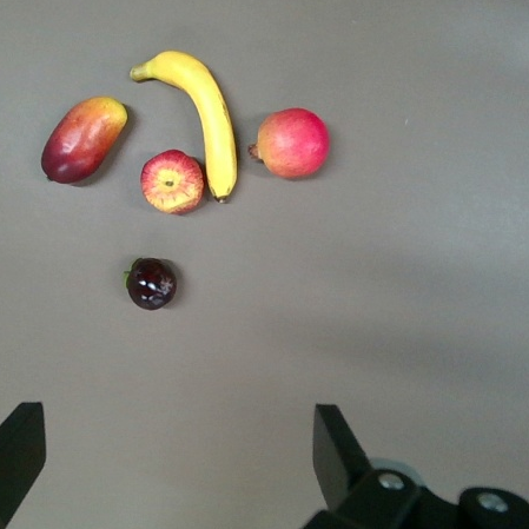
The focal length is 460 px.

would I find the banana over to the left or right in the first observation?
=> left
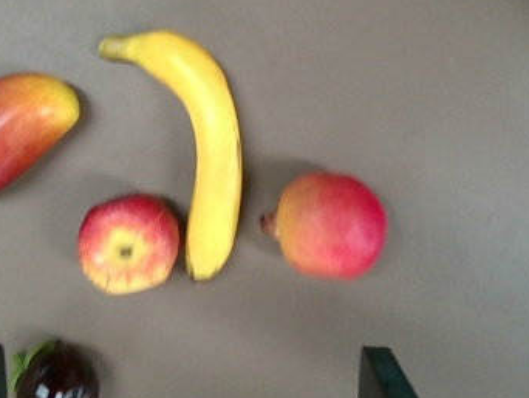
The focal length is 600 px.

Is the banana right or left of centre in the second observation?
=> left
